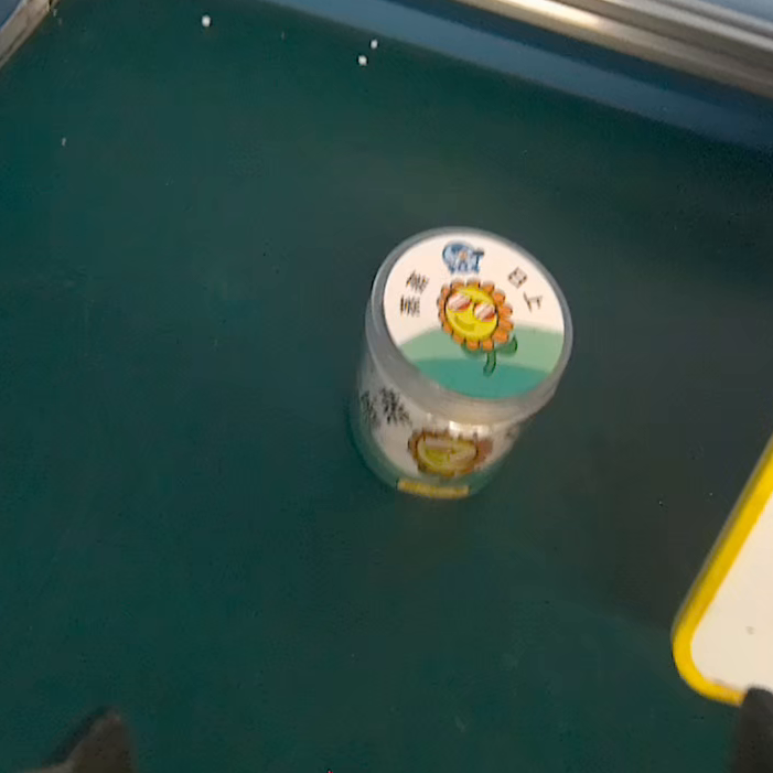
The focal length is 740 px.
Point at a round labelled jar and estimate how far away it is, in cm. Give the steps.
Location: (464, 313)
Opposite edges: (441, 497), (485, 233)
Size in pixels = √((485 - 441)² + (497 - 233)²) = 268 px
Real size ≈ 11.1 cm
Distance = focal length · real size / size in pixels = 740 · 11.1 / 268 = 30.6 cm
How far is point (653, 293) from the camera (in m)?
0.43
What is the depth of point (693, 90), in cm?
51.9
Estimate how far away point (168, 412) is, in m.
0.34
